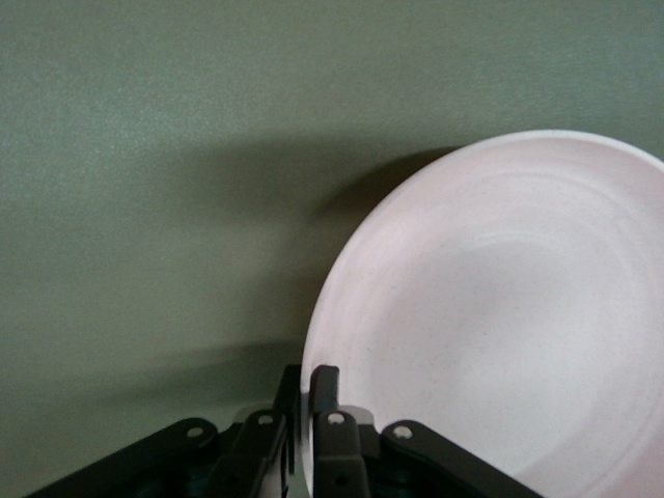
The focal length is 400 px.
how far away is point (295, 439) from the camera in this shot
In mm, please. Depth: 139 mm.
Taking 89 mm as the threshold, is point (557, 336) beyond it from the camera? Yes.
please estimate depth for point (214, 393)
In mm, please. Looks like 167 mm.
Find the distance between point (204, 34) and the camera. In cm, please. Its depth is about 13.7 cm.
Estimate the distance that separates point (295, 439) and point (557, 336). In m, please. Close to 0.124 m.
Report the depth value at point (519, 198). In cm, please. Close to 15.9 cm.
